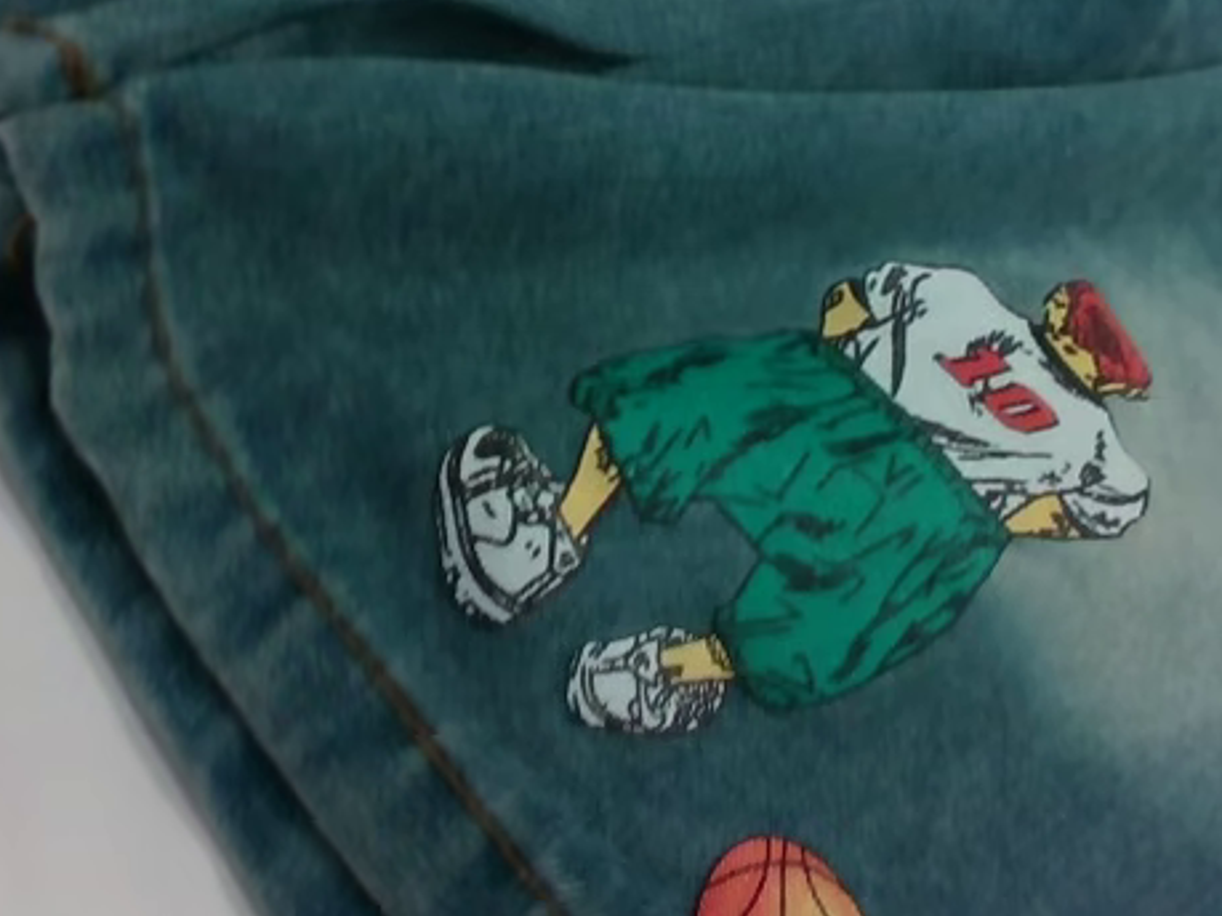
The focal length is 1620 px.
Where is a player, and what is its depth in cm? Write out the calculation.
Pixel: (885, 446)
Opposite edges: (751, 340), (869, 676)
Size in the image = sqrt((869 - 751)**2 + (676 - 340)**2) = 356 px
Actual size ~ 5.5 cm
Depth = focal length * actual size / size in the image = 1620 * 5.5 / 356 = 25.0 cm
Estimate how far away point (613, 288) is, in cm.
24.5
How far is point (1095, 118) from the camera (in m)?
0.309
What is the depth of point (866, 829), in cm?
22.5
